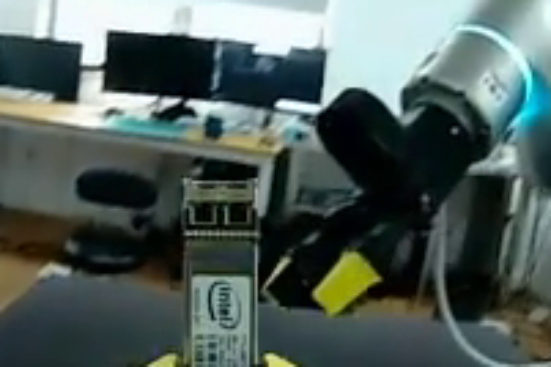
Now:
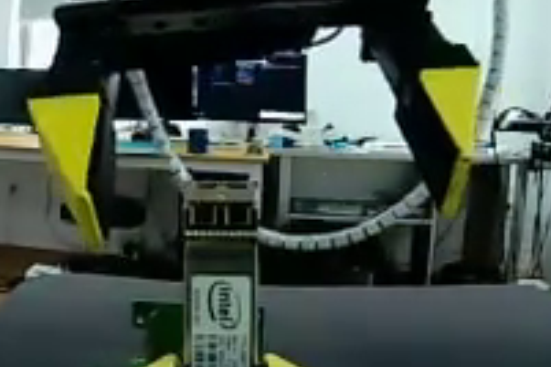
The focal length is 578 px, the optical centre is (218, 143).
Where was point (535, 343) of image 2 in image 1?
out of view
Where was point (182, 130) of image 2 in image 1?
[199, 113]
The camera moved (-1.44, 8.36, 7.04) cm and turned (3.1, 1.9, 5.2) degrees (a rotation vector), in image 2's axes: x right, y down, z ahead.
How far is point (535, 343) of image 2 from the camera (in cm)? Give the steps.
Match in image 1: out of view, so can't triangulate
Depth by eye ≈ 51.7 cm
